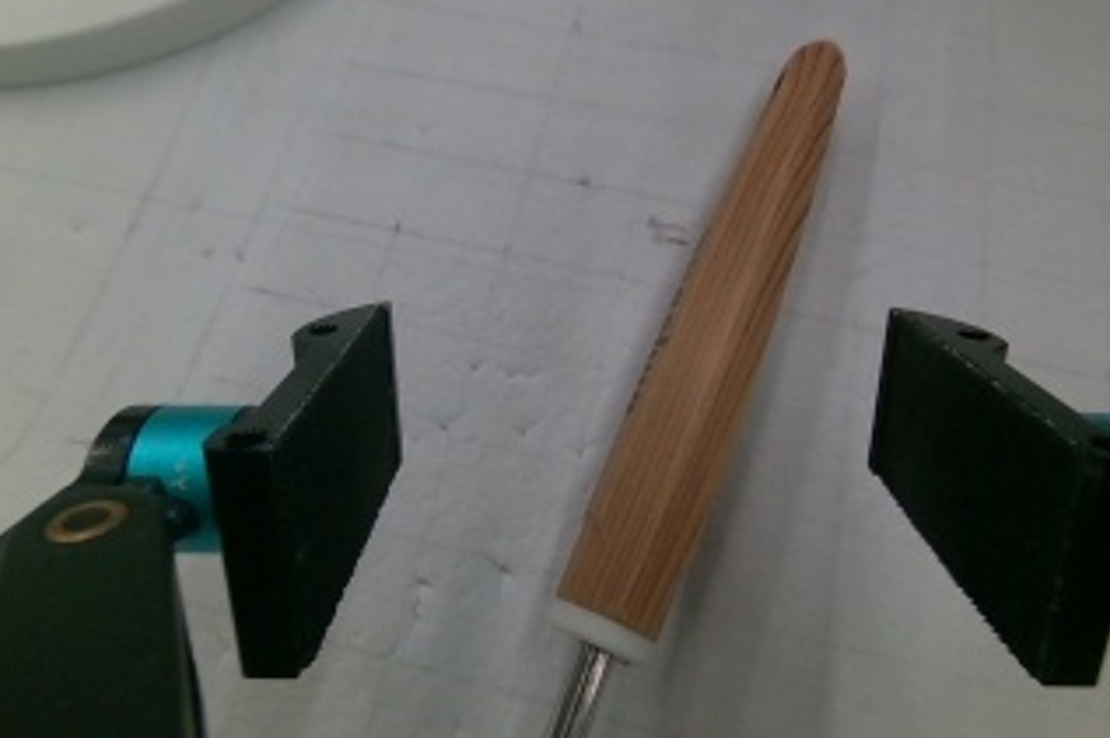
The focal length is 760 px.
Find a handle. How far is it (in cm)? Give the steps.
Pixel: (716, 341)
Edge pixels: (664, 326), (759, 363)
Span in the image = sqrt((759 - 664)**2 + (363 - 326)**2) = 102 px
True span ~ 1.7 cm
Depth = focal length * true span / span in the image = 760 * 1.7 / 102 = 12.7 cm
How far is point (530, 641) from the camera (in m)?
0.128
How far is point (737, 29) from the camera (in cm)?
17.6
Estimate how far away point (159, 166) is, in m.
0.165
